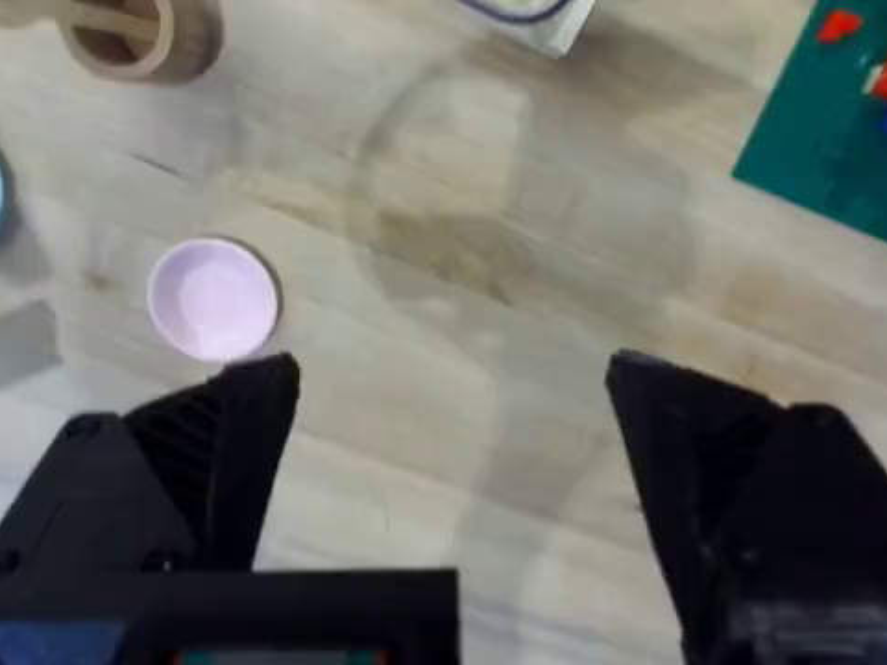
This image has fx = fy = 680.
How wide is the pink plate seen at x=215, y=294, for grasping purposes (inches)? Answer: About 3.1 in across.
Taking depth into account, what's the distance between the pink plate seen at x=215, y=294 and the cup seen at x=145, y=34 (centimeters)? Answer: Around 15.2 cm.
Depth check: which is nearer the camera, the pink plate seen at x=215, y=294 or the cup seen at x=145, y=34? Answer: The nearer one is the cup.
